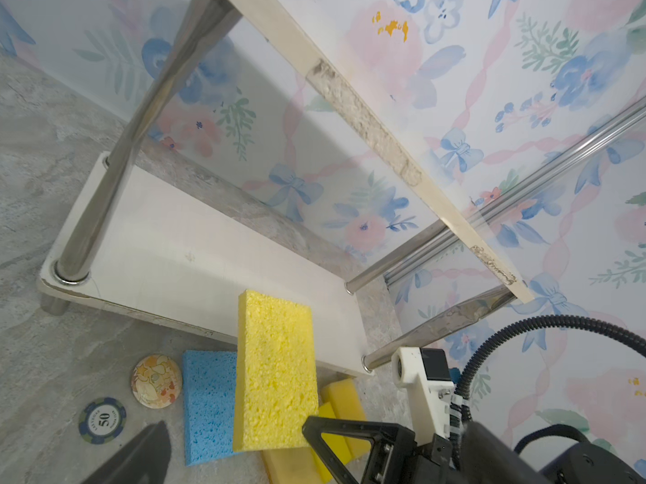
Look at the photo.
Which way the held sponge @ (275, 377) moves to reach the patterned round disc, left or right in the image: left.
Best lateral move for the gripper to clear the poker chip: right.
In the photo, the blue sponge @ (208, 405) appears, relative to the poker chip, more to the right.
